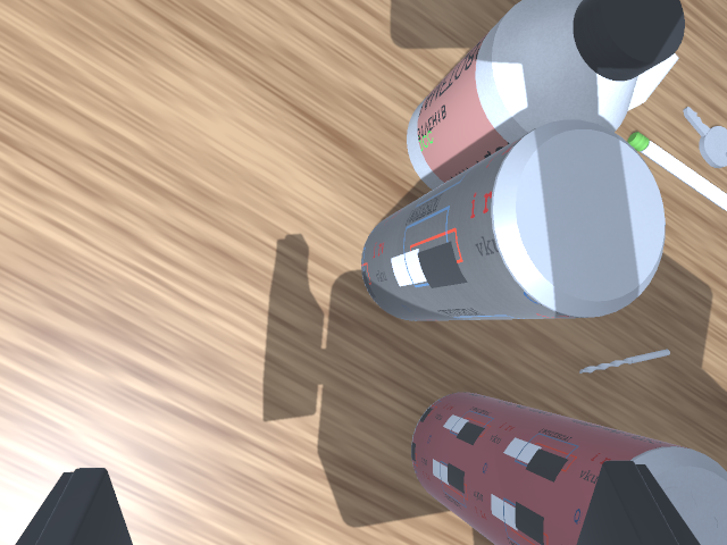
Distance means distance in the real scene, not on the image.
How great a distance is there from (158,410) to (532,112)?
0.189 metres

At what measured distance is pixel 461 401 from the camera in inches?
9.76

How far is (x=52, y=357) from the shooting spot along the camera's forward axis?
0.226 meters

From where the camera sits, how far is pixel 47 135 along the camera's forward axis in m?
0.233

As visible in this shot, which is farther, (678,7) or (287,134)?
(287,134)

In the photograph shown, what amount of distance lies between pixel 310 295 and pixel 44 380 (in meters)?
0.114

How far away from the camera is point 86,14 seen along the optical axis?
0.242 metres

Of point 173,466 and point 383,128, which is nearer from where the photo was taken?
point 173,466

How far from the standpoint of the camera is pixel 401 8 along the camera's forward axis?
28.3cm

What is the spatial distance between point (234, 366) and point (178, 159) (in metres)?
0.095

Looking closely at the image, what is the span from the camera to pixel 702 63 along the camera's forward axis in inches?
13.13

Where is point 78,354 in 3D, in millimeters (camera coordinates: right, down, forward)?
(-117, 34, 229)

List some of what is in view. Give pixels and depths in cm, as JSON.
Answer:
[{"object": "key", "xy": [709, 140], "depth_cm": 32.5}, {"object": "bottle", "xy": [541, 77], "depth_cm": 18.4}, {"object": "pencil", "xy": [678, 169], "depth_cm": 31.2}, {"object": "can", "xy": [525, 234], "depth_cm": 13.7}]

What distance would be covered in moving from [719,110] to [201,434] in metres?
0.342

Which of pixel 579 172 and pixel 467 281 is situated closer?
pixel 579 172

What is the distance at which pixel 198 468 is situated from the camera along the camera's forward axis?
0.779 feet

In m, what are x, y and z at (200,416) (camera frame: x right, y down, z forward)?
(-0.070, 0.062, 0.239)

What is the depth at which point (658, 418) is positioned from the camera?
0.991 ft
